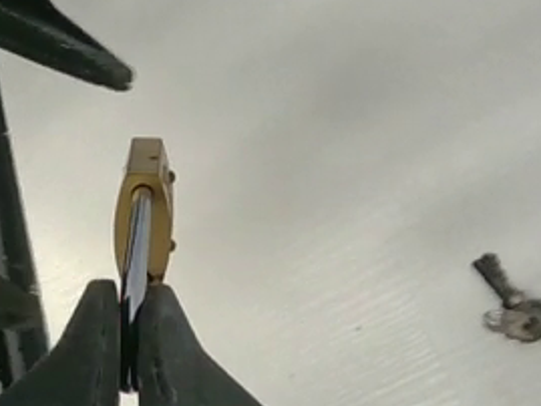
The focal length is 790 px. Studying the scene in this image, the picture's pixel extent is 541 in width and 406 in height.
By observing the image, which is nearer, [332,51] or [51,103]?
[332,51]

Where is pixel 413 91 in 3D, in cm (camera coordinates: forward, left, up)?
(32.4, -5.5, 4.4)

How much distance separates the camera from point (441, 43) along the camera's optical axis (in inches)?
12.67

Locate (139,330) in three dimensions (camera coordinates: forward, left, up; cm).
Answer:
(11.6, 2.0, -1.9)

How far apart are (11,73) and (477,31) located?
29.2cm

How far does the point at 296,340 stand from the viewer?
326 millimetres

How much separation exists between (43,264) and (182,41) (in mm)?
143

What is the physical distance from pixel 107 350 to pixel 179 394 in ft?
0.063

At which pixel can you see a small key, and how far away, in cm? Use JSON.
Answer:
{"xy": [511, 306], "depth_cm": 28.3}

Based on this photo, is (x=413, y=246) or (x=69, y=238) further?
(x=69, y=238)

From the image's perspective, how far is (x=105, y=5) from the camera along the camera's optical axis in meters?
0.442

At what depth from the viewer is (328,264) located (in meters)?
0.326

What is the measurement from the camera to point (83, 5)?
45.5 cm

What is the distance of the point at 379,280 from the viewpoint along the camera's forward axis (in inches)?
12.33

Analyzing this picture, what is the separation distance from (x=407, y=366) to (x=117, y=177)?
18.2 cm

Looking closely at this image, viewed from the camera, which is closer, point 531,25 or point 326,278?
point 531,25

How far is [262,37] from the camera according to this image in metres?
0.373

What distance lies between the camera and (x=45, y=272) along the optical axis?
16.58 inches
